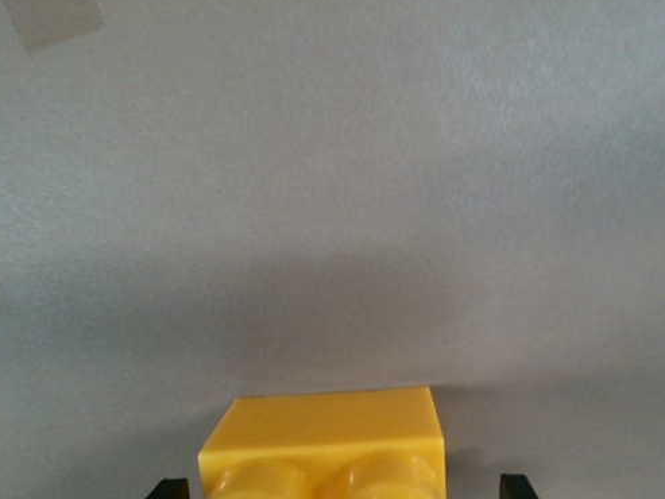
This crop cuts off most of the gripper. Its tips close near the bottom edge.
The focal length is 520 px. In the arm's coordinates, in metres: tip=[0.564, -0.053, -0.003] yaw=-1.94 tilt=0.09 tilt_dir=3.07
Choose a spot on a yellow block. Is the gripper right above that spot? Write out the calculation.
Yellow block: pixel (328, 495)
Going straight down, the gripper lands at: (347, 486)
Gap right in the image ≈ -0.003 m
Gap up in the image ≈ 0.015 m
Image right, in the arm's axes = (cos(yaw), sin(yaw)) = (cos(-1.94), sin(-1.94)) = (-0.361, -0.933)
Image up, in the arm's axes = (-sin(yaw), cos(yaw)) = (0.933, -0.361)
Move = gap right × image right + gap up × image up = -0.003 × (-0.361, -0.933) + 0.015 × (0.933, -0.361) = (0.015, -0.003) m
Target = tip + move = (0.564, -0.053) + (0.015, -0.003) = (0.579, -0.056) m
Length of the move = √(0.015² + (-0.003)²) = 0.015 m
Lined up (within 0.02 m)? 0.015 < 0.02, so yes
